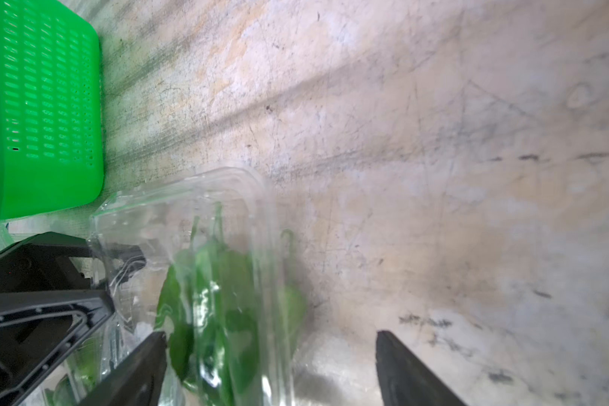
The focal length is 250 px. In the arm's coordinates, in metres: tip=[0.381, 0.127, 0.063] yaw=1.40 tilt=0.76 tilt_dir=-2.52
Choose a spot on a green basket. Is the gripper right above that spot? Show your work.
Green basket: at (22, 111)
Going straight down, the gripper lands at: (326, 309)
Offset right in the picture ≈ -0.245 m
Offset up in the picture ≈ 0.132 m
Picture right, in the arm's axes = (cos(yaw), sin(yaw)) = (cos(1.40), sin(1.40)) = (0.170, 0.985)
Picture up, in the arm's axes = (-sin(yaw), cos(yaw)) = (-0.985, 0.170)
Move = offset right * picture right + offset up * picture up = -0.245 * (0.170, 0.985) + 0.132 * (-0.985, 0.170) = (-0.172, -0.219) m
New position = tip + move = (0.381, 0.127) + (-0.172, -0.219) = (0.209, -0.092) m
Distance to move = sqrt((-0.172)^2 + (-0.219)^2) = 0.278 m
Lined up (within 0.02 m)? 0.278 >= 0.02, so no
